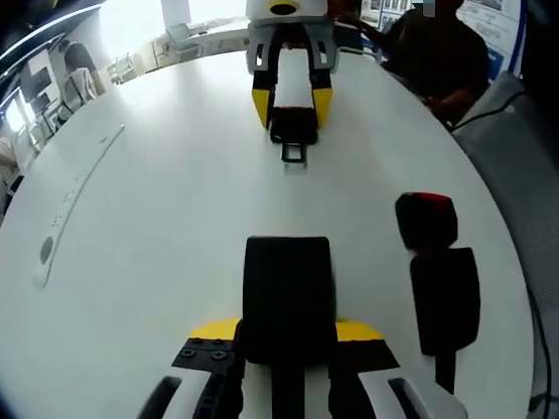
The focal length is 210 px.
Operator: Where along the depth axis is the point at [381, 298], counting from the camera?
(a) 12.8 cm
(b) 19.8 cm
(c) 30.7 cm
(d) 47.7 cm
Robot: (a) 12.8 cm
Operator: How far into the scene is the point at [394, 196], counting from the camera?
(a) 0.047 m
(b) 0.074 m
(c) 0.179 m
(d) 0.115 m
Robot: (c) 0.179 m
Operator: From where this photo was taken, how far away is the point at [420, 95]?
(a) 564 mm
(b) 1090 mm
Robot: (a) 564 mm
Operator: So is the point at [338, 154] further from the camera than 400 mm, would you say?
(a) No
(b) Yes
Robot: (a) No
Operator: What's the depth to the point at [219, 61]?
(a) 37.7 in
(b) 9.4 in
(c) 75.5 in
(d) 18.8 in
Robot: (d) 18.8 in
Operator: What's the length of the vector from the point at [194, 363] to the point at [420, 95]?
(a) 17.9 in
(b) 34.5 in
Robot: (b) 34.5 in
